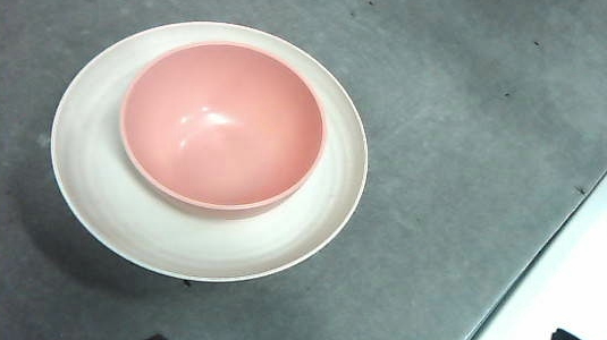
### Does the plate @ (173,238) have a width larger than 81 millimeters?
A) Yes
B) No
A)

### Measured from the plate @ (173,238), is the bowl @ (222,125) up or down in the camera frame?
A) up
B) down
A)

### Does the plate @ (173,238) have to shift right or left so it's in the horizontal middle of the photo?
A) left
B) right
B)

